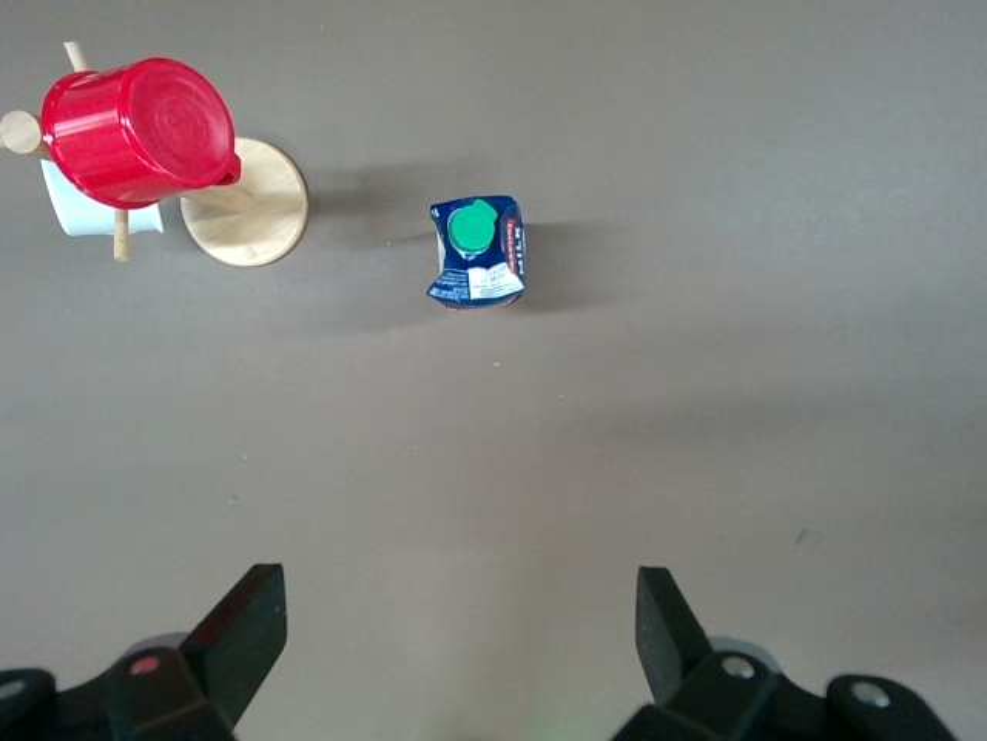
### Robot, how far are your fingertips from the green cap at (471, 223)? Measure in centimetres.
30.0

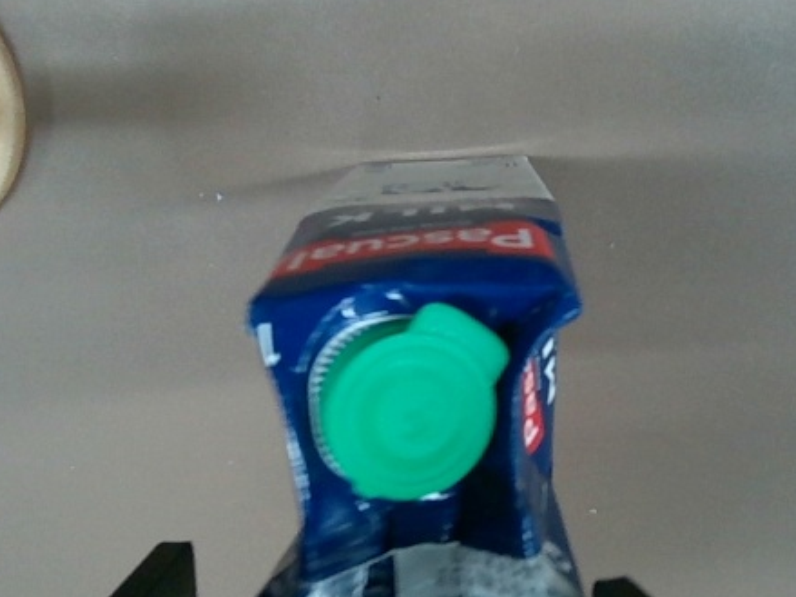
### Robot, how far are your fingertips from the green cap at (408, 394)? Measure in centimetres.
6.8

